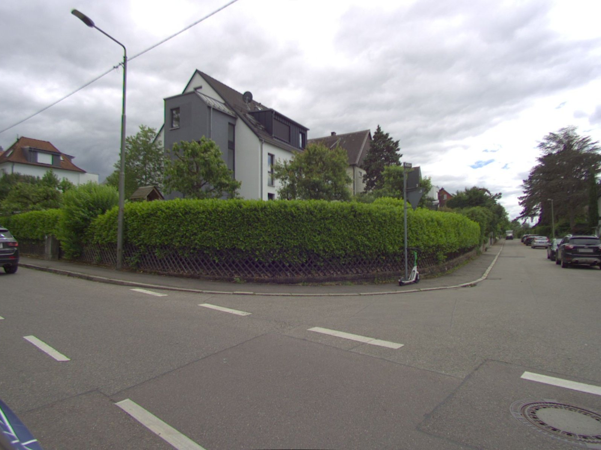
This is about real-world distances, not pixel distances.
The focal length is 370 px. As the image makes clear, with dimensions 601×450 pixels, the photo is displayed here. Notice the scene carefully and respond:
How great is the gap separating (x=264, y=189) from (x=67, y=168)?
1573 inches

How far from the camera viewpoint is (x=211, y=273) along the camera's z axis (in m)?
11.2

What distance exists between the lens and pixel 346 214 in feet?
38.9

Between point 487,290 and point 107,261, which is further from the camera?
point 107,261

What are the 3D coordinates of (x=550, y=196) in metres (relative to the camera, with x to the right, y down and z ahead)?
(39.60, -4.46, 59.98)

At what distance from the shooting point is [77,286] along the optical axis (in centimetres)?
1021

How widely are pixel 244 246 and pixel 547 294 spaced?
8721 millimetres

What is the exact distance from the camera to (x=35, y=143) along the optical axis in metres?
52.1

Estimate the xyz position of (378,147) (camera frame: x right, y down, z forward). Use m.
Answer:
(7.94, -7.71, 38.32)

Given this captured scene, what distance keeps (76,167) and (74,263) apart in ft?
150

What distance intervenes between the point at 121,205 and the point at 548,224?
262 feet

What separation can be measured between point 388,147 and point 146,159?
2299cm

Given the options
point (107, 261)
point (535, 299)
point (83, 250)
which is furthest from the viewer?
point (83, 250)

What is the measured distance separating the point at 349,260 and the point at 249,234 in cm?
326

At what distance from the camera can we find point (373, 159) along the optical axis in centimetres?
3830

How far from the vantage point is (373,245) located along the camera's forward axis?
40.2ft

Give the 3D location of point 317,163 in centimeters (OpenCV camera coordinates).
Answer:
(73, -261, 1640)

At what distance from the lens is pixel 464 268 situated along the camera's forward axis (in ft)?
64.8

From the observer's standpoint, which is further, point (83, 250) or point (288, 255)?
point (83, 250)

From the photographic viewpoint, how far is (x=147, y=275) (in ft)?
39.2

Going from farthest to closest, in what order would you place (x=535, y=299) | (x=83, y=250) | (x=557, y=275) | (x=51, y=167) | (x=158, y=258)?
(x=51, y=167) → (x=557, y=275) → (x=83, y=250) → (x=158, y=258) → (x=535, y=299)

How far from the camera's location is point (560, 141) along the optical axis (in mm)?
56439

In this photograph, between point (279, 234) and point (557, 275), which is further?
point (557, 275)
